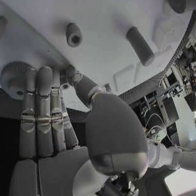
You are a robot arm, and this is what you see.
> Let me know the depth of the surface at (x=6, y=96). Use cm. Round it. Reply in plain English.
Roughly 10 centimetres.
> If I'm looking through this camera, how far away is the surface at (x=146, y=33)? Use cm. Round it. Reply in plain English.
Approximately 10 centimetres.
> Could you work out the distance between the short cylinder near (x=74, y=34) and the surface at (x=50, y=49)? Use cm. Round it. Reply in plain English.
Somewhere around 5 centimetres.
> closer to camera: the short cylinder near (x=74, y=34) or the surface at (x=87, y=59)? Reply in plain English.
That's the short cylinder near (x=74, y=34).
